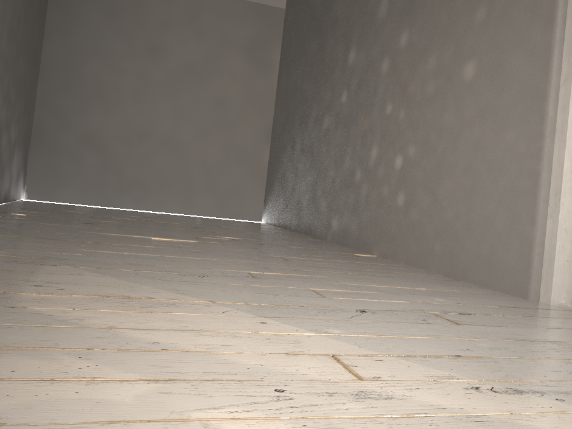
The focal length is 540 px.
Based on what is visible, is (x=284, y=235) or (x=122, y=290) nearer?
(x=122, y=290)

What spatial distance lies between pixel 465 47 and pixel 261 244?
174cm

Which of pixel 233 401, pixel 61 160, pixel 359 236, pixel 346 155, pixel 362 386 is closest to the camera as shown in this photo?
pixel 233 401

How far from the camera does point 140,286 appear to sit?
1.68 meters

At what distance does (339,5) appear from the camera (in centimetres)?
474

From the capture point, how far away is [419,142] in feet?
10.7

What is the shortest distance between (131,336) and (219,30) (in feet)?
18.6

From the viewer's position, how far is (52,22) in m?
5.68

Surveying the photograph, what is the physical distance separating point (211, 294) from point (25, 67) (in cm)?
417

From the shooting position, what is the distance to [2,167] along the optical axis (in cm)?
447

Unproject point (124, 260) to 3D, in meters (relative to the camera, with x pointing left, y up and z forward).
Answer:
(0.65, -0.18, 2.19)

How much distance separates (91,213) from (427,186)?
2937 millimetres

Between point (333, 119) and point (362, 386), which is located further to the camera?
point (333, 119)

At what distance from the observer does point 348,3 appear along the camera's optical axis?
14.9ft

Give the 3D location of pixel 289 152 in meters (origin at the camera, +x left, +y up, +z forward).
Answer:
(-0.04, 0.66, 5.73)

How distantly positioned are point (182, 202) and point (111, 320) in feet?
16.6

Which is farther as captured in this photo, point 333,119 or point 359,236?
point 333,119

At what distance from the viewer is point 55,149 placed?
5.78 metres

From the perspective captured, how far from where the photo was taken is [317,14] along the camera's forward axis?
17.3 ft

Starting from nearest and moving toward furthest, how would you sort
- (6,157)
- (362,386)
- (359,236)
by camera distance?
(362,386), (359,236), (6,157)

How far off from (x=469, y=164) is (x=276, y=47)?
166 inches

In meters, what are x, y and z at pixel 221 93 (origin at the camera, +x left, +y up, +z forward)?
(0.77, 1.43, 6.29)

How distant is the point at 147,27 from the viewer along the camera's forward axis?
19.6 feet
